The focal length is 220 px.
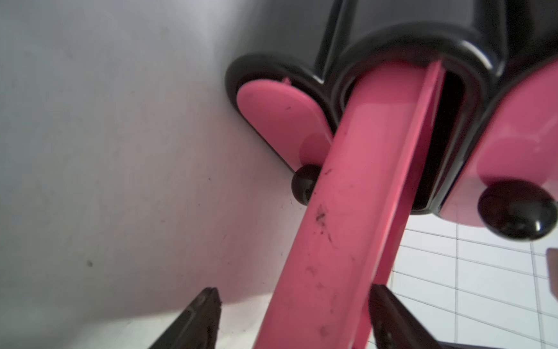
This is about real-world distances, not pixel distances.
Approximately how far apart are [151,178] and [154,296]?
0.172 feet

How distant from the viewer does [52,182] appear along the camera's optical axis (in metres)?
0.07

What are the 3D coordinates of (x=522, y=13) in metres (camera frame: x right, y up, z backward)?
(0.078, 0.048, -0.066)

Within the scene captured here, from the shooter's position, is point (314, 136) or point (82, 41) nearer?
point (82, 41)

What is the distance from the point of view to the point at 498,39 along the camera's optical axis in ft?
0.22

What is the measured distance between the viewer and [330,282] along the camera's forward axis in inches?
2.90

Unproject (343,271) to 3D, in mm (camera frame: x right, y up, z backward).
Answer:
(22, -31, -73)

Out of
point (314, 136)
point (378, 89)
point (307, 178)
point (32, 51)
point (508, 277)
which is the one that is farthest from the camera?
point (508, 277)

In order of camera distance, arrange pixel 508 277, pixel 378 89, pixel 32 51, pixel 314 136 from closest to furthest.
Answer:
pixel 32 51, pixel 378 89, pixel 314 136, pixel 508 277

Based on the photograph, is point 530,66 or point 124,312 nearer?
point 530,66

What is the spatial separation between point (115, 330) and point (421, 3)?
0.16 metres

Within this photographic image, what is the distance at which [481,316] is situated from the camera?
0.57m

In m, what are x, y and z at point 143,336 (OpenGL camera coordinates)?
(-0.061, -0.068, -0.100)

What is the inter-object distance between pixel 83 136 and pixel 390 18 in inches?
4.31

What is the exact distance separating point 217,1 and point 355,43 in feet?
0.25

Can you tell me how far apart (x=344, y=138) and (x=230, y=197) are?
84 millimetres

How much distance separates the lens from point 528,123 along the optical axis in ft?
0.26

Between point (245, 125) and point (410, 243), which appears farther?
point (410, 243)

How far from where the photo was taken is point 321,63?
0.09 m

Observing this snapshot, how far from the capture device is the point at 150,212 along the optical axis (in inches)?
3.79

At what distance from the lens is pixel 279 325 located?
0.248 ft

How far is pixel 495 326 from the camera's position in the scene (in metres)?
0.55

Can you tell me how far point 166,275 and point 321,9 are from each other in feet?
0.45
